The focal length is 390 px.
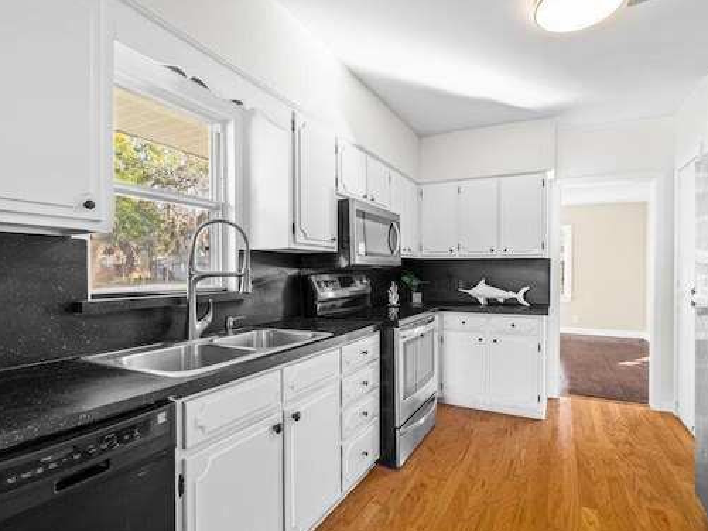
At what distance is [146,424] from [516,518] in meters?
1.79

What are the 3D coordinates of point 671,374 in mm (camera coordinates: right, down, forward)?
(2769, 954, 3121)

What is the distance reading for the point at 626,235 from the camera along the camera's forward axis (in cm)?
635

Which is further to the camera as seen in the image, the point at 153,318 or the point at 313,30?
the point at 313,30

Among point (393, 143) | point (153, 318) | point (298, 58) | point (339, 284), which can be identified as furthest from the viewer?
point (393, 143)

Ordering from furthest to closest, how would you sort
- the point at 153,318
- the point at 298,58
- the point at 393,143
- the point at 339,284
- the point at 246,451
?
the point at 393,143, the point at 339,284, the point at 298,58, the point at 153,318, the point at 246,451

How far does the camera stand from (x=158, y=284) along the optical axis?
1.88 m

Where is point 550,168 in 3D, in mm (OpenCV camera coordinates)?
(1764, -863, 3360)

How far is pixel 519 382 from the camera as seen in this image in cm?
313

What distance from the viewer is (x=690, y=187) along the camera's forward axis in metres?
2.87

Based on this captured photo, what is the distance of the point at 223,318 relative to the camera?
2.05 meters

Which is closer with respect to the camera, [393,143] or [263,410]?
[263,410]

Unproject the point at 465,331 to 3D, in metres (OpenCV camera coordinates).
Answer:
(0.99, 0.58, 3.33)

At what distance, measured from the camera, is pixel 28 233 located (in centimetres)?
137

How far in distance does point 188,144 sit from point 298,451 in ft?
5.04

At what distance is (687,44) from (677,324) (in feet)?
7.06

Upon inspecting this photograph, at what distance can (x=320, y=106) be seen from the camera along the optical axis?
242 cm

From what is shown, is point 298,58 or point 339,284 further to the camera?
point 339,284

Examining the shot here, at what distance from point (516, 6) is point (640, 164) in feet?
7.48

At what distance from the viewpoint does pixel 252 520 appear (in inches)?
55.2

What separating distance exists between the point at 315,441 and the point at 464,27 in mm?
2304

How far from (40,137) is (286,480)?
1402 millimetres

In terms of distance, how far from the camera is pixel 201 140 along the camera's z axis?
6.83ft
